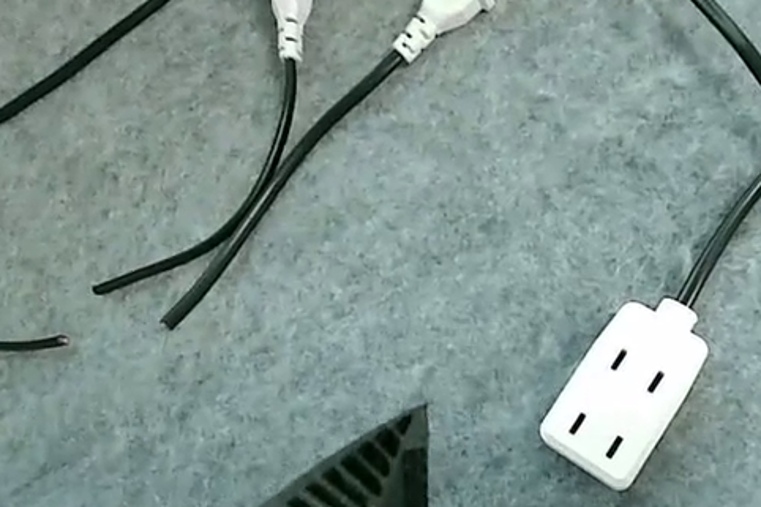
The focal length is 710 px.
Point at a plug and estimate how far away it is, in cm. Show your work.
Position in the image: (627, 389)
Endpoints: (579, 465), (681, 306)
Span in the image = √((681 - 579)² + (465 - 306)²) = 189 px
Real span ≈ 5.5 cm
Depth = focal length × real span / span in the image = 710 × 5.5 / 189 = 20.7 cm
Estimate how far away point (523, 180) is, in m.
0.241
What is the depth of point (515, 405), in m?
0.227
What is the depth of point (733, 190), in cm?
22.4
